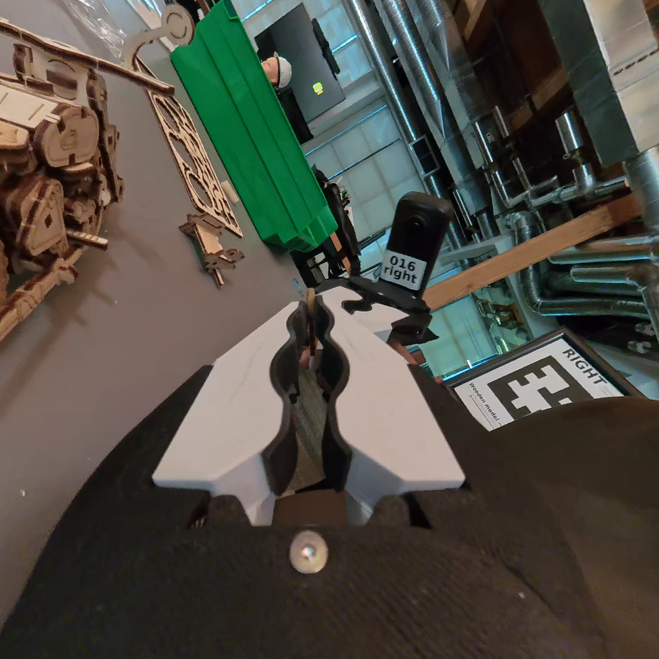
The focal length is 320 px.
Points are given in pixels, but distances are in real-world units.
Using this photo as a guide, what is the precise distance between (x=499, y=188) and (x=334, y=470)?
486.3 centimetres

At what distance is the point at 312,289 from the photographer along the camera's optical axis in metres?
0.163

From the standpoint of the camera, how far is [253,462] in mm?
67

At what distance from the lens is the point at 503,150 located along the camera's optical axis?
4.083 metres

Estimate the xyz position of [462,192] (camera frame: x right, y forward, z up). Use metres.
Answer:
(2.015, 5.108, 2.109)

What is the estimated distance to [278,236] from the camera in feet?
1.490

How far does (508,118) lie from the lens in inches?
163.21

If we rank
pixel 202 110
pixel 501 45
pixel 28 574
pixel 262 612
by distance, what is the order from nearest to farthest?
1. pixel 262 612
2. pixel 28 574
3. pixel 202 110
4. pixel 501 45

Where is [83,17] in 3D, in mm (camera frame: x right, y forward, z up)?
(-181, 228, 228)

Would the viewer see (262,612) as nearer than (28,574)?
Yes

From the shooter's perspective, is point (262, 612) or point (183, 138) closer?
point (262, 612)

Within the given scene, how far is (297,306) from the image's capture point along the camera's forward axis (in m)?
0.124

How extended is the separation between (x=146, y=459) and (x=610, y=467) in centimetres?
28.0

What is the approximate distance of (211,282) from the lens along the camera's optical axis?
0.237 m

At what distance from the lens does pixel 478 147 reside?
4275mm

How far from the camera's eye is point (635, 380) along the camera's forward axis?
104.26 inches

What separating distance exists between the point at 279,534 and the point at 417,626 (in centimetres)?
2.2

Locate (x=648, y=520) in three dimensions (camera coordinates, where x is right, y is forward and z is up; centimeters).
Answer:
(17.4, 18.6, -10.5)

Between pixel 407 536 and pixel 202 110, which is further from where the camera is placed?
pixel 202 110

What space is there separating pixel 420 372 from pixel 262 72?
0.461 meters

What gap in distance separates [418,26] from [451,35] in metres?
0.560

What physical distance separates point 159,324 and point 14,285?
0.206 feet

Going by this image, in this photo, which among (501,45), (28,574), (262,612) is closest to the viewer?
(262,612)
